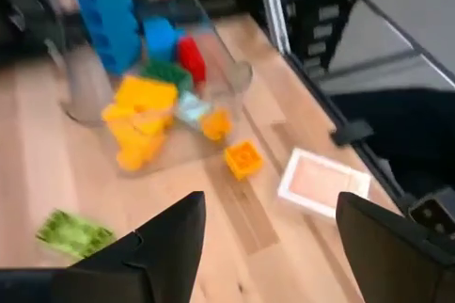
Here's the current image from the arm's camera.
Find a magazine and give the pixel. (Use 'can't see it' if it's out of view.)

can't see it

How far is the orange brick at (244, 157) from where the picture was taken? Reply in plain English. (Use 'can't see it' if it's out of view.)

13 inches, roughly.

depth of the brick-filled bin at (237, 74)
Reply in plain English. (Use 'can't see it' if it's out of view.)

Roughly 17 inches from the viewpoint.

